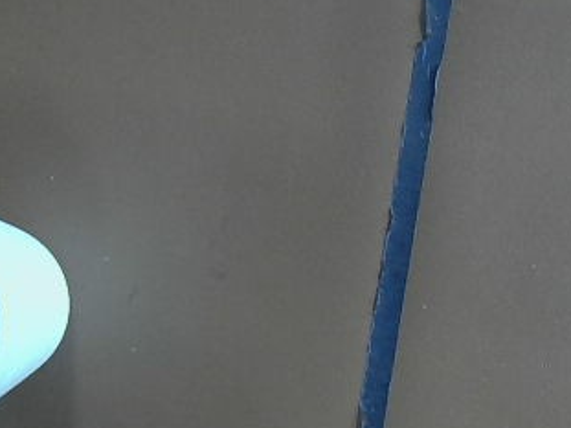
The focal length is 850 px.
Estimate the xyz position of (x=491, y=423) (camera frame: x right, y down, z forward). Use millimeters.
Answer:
(75, 77, 301)

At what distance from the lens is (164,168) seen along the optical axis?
0.31m

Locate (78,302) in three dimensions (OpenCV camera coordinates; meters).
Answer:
(-0.075, 0.032, 0.315)

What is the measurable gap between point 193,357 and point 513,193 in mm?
131

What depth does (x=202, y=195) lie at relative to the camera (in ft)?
1.02

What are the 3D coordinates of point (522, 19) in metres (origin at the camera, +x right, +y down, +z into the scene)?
(0.085, -0.070, 0.305)

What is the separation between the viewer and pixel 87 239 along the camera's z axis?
1.036 ft

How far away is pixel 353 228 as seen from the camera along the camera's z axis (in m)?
0.31

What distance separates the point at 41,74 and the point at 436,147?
14.3cm

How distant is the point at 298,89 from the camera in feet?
1.02

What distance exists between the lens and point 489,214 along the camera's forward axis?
303 mm

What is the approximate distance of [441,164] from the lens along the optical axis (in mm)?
305

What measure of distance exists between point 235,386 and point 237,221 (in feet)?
0.20

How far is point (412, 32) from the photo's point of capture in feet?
1.01

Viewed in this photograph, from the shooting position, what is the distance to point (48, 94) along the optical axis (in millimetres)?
318

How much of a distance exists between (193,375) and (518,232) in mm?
130

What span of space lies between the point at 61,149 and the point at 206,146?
0.170 ft
